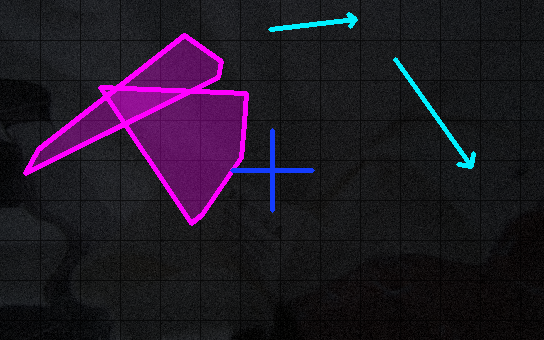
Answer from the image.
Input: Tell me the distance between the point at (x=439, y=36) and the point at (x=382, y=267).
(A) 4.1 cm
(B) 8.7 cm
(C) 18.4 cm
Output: B
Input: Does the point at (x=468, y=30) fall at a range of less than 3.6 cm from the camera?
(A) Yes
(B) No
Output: B
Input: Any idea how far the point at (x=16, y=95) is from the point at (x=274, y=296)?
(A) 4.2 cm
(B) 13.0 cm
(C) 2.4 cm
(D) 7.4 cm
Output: B
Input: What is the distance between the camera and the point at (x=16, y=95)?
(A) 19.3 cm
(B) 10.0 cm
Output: B
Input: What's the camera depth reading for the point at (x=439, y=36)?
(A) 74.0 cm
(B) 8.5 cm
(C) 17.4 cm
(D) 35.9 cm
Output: B
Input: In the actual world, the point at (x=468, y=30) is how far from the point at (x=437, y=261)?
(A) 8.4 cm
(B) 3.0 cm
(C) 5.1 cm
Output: A
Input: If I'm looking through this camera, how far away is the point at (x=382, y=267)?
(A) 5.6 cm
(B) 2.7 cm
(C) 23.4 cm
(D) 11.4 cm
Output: D
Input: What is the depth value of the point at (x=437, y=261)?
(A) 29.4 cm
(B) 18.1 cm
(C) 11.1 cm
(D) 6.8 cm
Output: C
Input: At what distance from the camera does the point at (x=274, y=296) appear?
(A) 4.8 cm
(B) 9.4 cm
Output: B
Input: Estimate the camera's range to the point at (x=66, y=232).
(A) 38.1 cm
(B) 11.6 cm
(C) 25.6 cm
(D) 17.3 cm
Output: B
